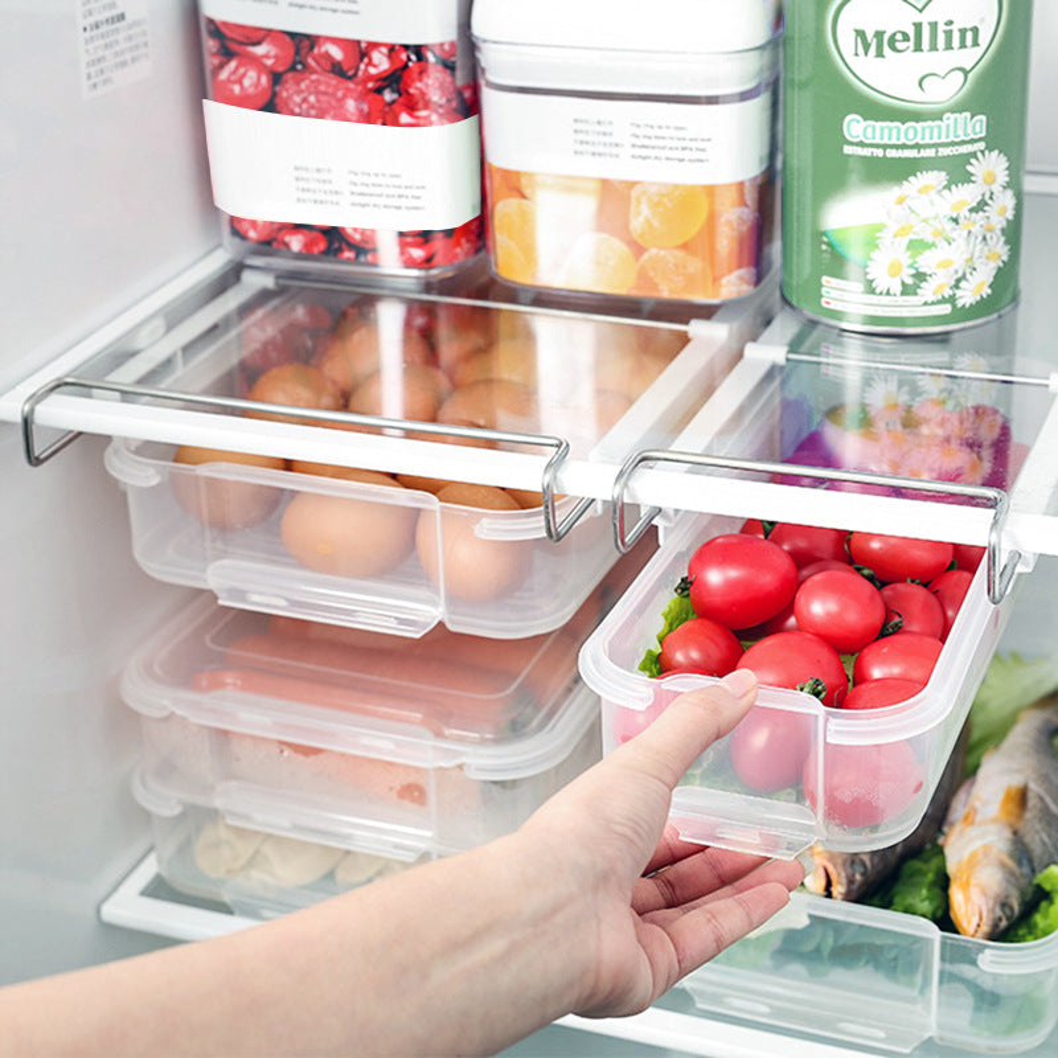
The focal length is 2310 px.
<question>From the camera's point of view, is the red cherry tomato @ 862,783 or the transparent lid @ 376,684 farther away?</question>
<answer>the transparent lid</answer>
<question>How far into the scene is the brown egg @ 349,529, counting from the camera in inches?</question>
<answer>35.0 inches</answer>
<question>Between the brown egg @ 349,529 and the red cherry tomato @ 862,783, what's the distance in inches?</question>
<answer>8.8 inches</answer>
